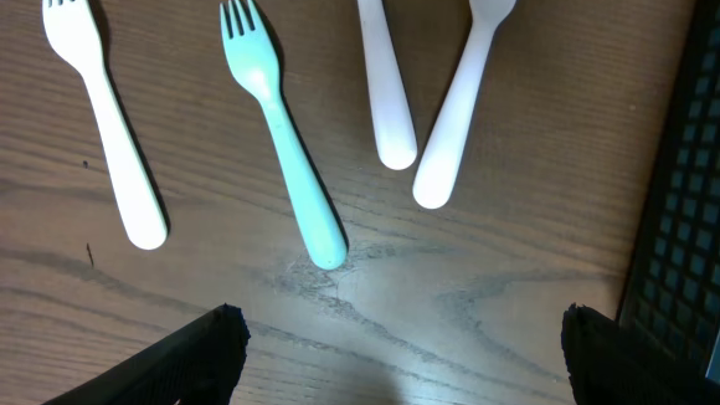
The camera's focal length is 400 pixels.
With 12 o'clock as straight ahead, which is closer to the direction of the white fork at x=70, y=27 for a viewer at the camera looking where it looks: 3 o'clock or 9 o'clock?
9 o'clock

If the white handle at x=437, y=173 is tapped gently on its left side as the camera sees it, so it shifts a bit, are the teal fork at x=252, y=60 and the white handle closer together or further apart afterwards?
further apart

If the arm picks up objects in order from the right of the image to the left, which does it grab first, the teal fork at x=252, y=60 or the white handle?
the white handle

